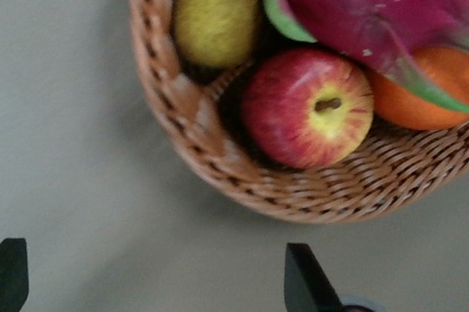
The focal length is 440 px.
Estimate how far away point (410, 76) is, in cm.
21.5
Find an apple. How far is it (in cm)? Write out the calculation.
Location: (309, 109)
Edges: (251, 81), (364, 137)
Span in pixels = sqrt((364 - 251)**2 + (137 - 81)**2) = 126 px
Real span ~ 7.0 cm
Depth = focal length * real span / span in pixels = 440 * 7.0 / 126 = 24.4 cm
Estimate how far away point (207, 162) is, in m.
0.243
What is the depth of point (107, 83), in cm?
29.0
